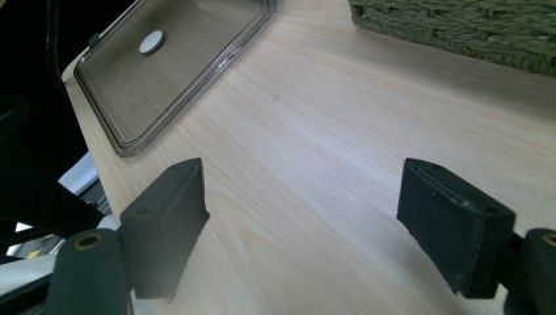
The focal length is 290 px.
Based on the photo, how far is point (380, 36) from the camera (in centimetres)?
19.1

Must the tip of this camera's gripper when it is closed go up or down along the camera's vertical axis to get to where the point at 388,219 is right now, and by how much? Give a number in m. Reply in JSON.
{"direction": "down", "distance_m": 0.023}

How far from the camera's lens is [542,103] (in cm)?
12.9

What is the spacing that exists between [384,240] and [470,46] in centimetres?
11.2

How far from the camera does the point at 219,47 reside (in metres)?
0.27

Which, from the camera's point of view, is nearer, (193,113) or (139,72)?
(193,113)

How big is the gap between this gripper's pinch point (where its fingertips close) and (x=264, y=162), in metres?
0.07

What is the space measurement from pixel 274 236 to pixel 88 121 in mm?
275

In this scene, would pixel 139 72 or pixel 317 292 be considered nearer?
pixel 317 292

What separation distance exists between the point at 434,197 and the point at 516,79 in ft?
0.36

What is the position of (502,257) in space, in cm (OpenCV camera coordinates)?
(5.0, 2.3, 6.3)

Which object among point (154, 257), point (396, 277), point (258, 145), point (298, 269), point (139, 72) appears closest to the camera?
point (154, 257)

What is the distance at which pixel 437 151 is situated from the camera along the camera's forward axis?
139 millimetres

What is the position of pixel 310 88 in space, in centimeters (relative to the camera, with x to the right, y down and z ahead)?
(2.3, -4.7, 19.7)

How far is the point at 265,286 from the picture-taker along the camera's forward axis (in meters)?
0.14

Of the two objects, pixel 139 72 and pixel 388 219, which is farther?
pixel 139 72

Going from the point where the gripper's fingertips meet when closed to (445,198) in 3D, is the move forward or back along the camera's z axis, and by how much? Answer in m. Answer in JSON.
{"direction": "back", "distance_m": 0.041}

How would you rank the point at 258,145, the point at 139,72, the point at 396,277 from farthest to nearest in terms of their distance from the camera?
the point at 139,72 > the point at 258,145 > the point at 396,277

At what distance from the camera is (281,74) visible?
21.8 cm

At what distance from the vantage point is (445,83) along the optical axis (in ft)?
0.51

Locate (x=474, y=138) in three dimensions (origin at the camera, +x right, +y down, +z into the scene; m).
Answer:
(0.094, -0.009, 0.135)

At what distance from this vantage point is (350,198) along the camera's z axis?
0.15 metres

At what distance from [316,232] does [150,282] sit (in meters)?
0.09

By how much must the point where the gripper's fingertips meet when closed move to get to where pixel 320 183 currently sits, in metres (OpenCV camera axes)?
(0.015, 0.008, 0.046)

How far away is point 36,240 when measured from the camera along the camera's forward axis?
1296mm

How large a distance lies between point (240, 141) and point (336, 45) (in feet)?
0.32

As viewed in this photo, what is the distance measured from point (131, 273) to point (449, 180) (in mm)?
86
